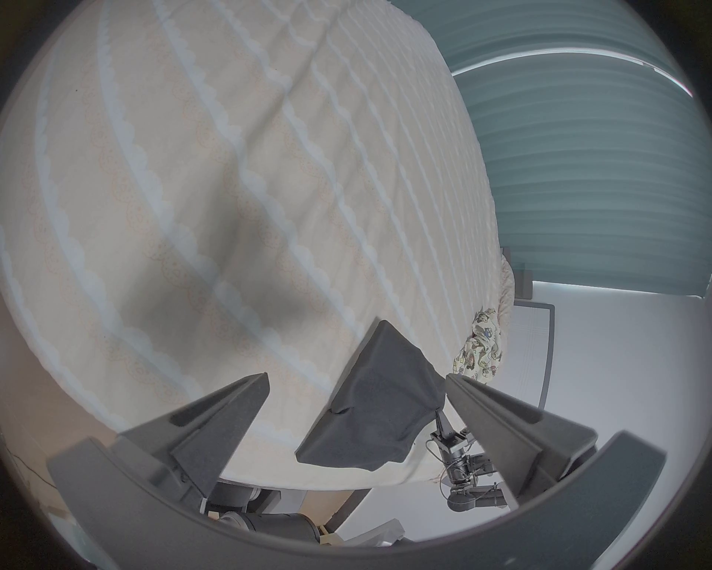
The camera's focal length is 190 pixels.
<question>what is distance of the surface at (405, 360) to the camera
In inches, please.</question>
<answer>10.7</answer>
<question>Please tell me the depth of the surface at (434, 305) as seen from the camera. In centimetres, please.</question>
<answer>39.2</answer>
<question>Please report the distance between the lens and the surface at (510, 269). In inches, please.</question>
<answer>45.8</answer>
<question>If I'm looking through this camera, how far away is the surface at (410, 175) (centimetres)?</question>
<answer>29.9</answer>
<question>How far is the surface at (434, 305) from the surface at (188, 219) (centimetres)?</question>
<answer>41.6</answer>
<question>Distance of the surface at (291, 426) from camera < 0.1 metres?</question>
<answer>Nope.</answer>
